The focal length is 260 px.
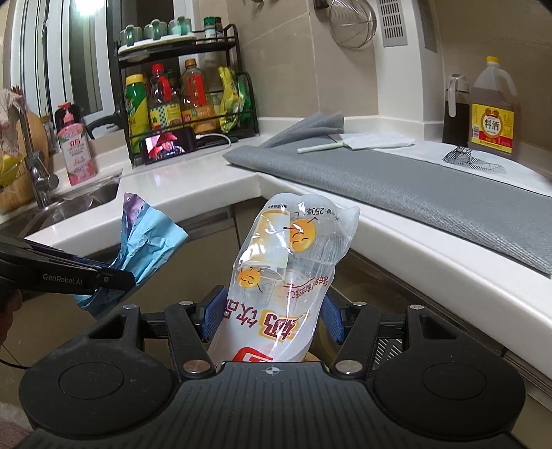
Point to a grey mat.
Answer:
[397,183]

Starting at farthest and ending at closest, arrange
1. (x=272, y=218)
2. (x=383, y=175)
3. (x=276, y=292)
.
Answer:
(x=383, y=175) > (x=272, y=218) > (x=276, y=292)

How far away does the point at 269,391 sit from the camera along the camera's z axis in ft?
0.160

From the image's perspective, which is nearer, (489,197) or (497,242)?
(497,242)

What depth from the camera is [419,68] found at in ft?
1.556

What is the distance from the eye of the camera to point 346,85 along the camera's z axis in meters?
0.559

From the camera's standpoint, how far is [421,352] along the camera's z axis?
0.057 m

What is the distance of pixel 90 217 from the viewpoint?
1.098ft

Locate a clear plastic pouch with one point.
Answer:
[290,273]

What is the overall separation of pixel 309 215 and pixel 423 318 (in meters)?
0.099

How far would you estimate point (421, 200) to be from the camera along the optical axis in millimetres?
216

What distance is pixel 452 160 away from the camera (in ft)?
1.184

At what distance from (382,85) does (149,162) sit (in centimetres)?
68.2

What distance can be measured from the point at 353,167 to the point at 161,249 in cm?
27.5

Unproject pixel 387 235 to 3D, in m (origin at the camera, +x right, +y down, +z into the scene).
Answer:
(0.097, 0.004, 0.206)

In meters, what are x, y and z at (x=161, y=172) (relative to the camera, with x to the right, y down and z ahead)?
(-0.246, -0.125, 0.522)

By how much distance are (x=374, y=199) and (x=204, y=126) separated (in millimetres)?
624

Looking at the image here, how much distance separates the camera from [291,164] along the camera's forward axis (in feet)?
1.121

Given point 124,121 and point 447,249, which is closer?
point 447,249
